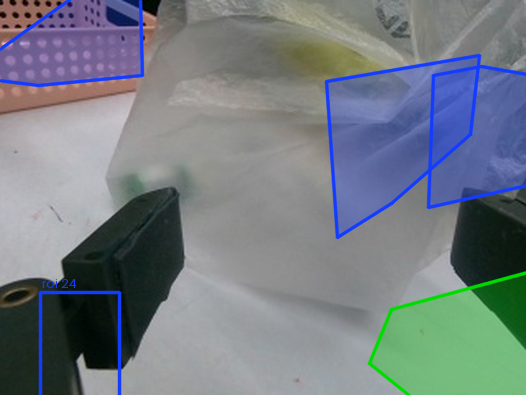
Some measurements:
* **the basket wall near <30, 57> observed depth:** 0.367 m
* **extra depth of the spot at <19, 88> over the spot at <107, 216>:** 0.083 m
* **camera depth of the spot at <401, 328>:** 0.255 m
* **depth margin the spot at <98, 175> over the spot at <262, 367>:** 0.116 m
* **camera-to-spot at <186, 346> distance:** 0.218 m
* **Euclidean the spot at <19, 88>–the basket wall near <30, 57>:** 0.034 m
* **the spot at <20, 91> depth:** 0.378 m
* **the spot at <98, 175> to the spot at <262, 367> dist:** 0.224 m
